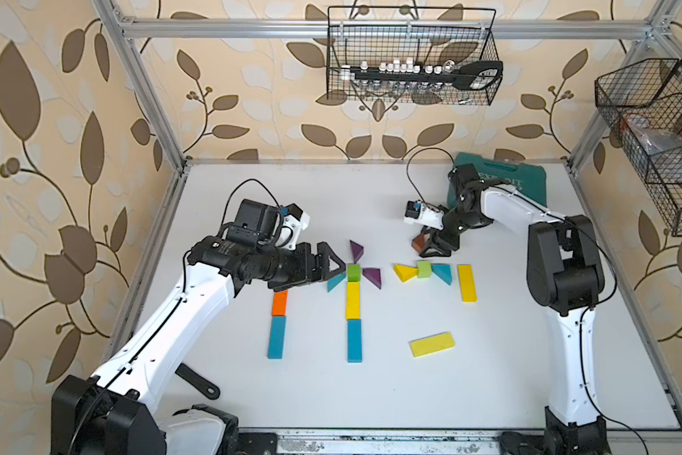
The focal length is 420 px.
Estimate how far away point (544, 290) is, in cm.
62.0
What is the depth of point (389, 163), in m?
1.26
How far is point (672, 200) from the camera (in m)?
0.65
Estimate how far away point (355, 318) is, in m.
0.92
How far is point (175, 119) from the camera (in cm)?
116.0
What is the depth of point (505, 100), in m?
1.08
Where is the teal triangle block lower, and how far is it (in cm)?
(444, 271), 97.5 cm
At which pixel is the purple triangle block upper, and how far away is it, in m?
(372, 274), 0.981 m
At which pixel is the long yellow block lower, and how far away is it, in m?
(434, 343), 0.886 m
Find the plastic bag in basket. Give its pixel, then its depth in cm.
(667, 156), 71.2 cm
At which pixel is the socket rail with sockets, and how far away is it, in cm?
(406, 75), 83.5 cm
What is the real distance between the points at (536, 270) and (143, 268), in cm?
92.4
